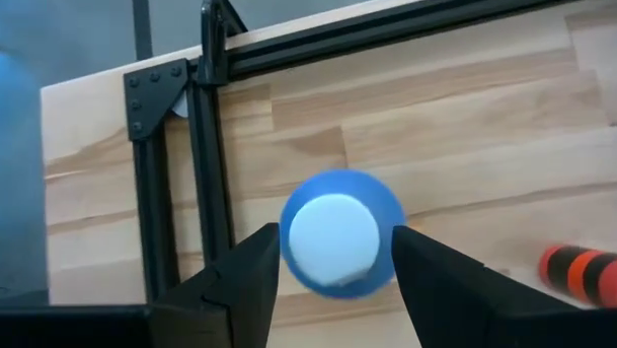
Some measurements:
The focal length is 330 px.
Operator: Camera-wise, pixel (476, 294) or pixel (584, 201), which is closer?
Robot: Pretty sure it's pixel (476, 294).
Operator: Pixel (273, 207) to pixel (584, 201), how far? In centimeters, please.
Robot: 22 cm
Operator: Determine the additional camera distance of pixel (273, 207) over pixel (319, 247). In centimeters, please.
Robot: Pixel (273, 207) sits 17 cm further back.
Operator: If I'm looking through this camera, how far away is pixel (292, 23)? In centimeters, please.
Robot: 27 cm or so.
Operator: Which one is more distant from the lens: pixel (226, 267) or pixel (503, 256)?
Robot: My answer is pixel (503, 256).
